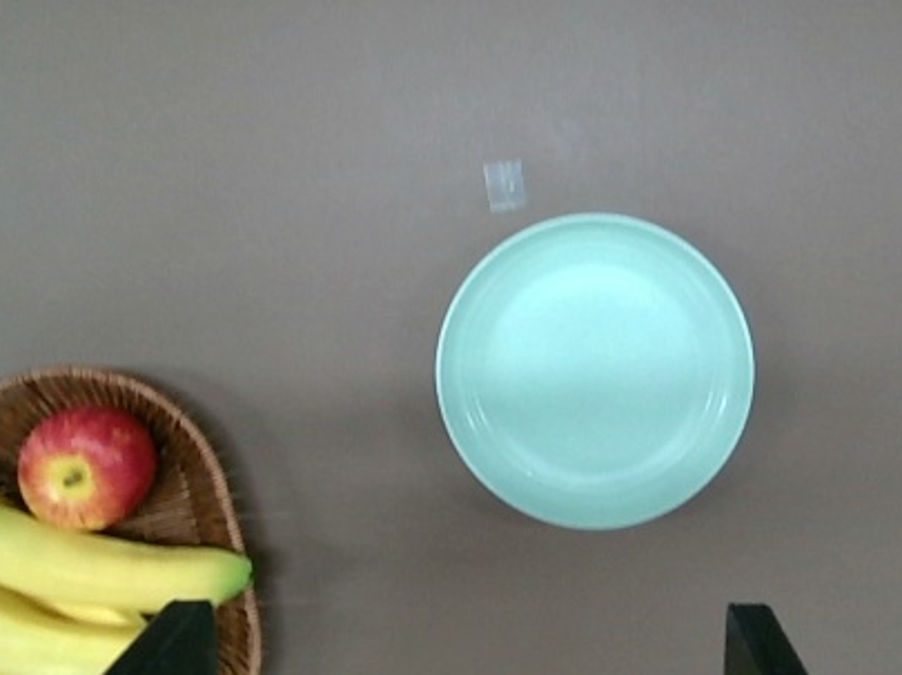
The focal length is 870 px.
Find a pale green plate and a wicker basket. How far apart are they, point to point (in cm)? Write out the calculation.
Pale green plate: pixel (593, 373), depth ~ 55.4 cm
Wicker basket: pixel (210, 486), depth ~ 54.8 cm
Gap across the image ~ 25.4 cm
Depth gap = 55.4 - 54.8 = 0.6 cm
Distance = sqrt(gap across the image**2 + depth gap**2) = sqrt(25.4**2 + 0.6**2) = 25.4 cm
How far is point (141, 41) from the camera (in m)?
0.556
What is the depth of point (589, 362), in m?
0.554
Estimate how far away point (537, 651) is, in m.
0.575
